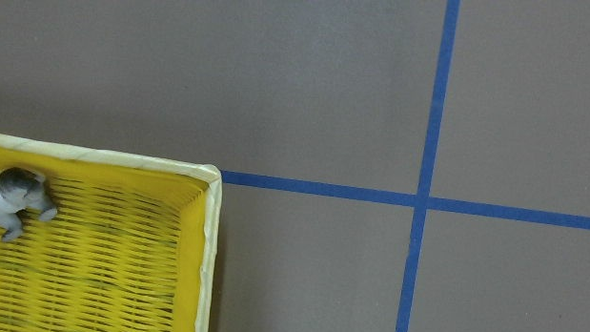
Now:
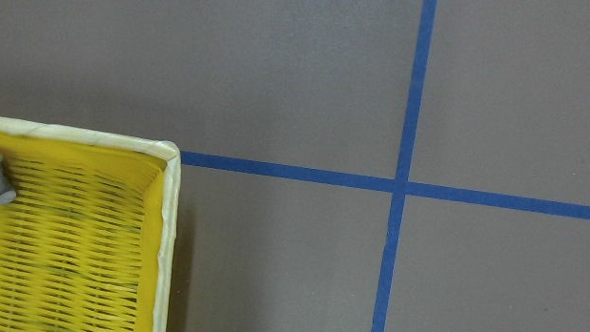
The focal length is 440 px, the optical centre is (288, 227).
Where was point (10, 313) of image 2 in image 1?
[50, 324]
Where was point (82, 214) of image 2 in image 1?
[120, 229]
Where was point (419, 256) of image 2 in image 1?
[440, 267]
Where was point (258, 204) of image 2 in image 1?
[287, 219]
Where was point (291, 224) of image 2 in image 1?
[317, 237]
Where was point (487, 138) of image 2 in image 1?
[504, 155]
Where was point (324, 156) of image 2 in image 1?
[349, 173]
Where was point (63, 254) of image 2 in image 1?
[101, 267]
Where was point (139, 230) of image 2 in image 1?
[175, 244]
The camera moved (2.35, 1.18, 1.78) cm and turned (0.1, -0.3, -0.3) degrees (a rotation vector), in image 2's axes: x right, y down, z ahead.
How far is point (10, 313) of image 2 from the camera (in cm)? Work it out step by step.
Same point in image 1: (50, 324)
Lens distortion: small
Corrected for the turn = (50, 324) rotated by (-0.1, 0.3, 0.3) degrees = (52, 323)
Shift in x = 52 - 10 = 42 px
Pixels from centre = 52 - 288 = -236 px
Depth = (focal length · move right - pixels from centre · move ahead) / shift = (440 · 2.35 - (-236) · 1.78) / 42 = (1034 - (-420.08)) / 42 = 1454.08 / 42 = 34.6 cm
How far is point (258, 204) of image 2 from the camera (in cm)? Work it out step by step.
Same point in image 1: (287, 219)
Lens distortion: small
Corrected for the turn = (287, 219) rotated by (-0.1, 0.3, 0.3) degrees = (289, 220)
Shift in x = 289 - 258 = 31 px
Pixels from centre = 289 - 288 = 1 px
Depth = (focal length · move right - pixels from centre · move ahead) / shift = (440 · 2.35 - 1 · 1.78) / 31 = (1034 - 1.78) / 31 = 1032.22 / 31 = 33.3 cm
